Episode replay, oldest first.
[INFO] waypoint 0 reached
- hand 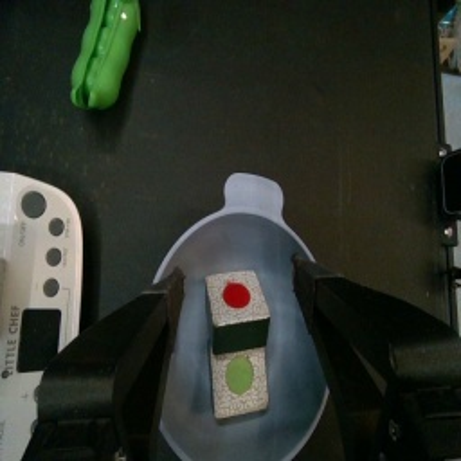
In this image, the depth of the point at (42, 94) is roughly 196 millimeters.
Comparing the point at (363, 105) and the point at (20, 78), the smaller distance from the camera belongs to the point at (20, 78).
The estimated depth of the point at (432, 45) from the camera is 262 millimeters.
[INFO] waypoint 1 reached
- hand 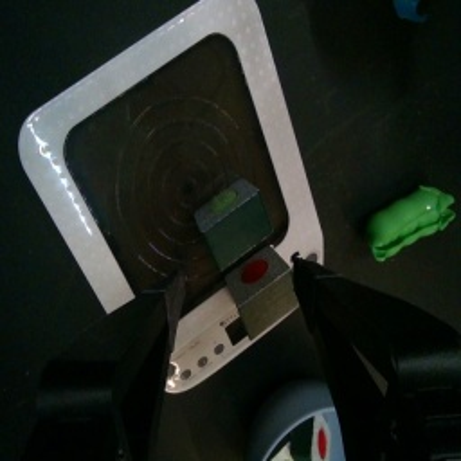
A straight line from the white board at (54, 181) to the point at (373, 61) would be 222 millimeters long.
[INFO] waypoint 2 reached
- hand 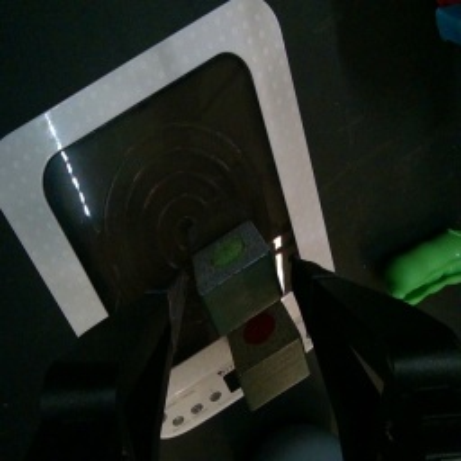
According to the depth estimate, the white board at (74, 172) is 150 millimeters from the camera.
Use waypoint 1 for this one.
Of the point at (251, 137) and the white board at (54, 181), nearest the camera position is the white board at (54, 181).
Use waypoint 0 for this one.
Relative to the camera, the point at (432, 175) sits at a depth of 250 millimeters.
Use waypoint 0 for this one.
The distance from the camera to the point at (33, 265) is 164 millimeters.
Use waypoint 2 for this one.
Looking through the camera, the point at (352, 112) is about 176 millimeters away.
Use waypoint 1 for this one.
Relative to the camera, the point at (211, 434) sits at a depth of 251 millimeters.
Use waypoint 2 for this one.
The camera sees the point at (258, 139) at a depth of 166 millimeters.
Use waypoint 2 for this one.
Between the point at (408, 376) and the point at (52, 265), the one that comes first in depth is the point at (408, 376).
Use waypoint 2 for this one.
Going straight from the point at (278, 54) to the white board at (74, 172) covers 120 millimeters.
